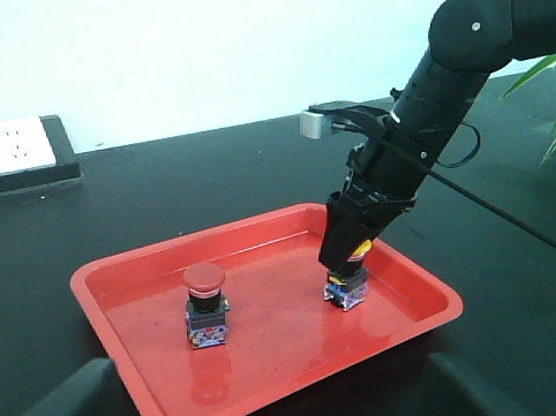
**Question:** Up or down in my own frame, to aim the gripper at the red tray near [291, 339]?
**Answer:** down

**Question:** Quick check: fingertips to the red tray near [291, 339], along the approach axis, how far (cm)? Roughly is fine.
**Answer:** 38

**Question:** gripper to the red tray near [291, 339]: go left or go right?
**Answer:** right

